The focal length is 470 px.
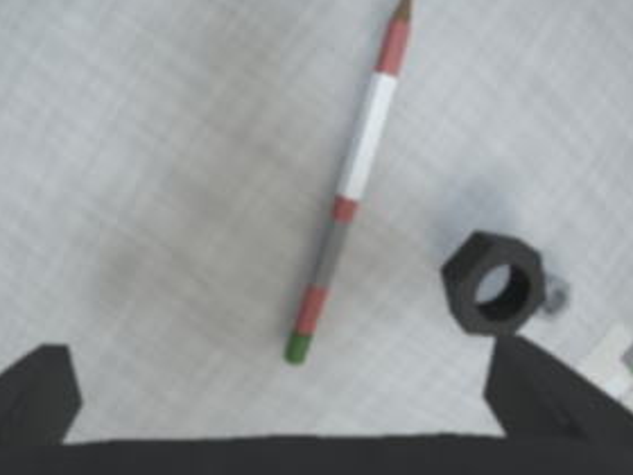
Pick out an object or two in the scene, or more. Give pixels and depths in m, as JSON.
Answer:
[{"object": "nut", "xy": [512, 295], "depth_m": 0.158}, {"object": "pencil", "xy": [351, 179], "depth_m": 0.141}]

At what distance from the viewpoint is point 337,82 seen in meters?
0.139

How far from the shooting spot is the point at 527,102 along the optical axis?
146 millimetres

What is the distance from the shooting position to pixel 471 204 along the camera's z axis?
6.08 inches

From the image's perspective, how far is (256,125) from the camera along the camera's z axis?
0.461 feet

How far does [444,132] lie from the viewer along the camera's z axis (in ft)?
0.480

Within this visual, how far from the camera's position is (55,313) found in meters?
0.154

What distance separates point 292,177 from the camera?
147 mm
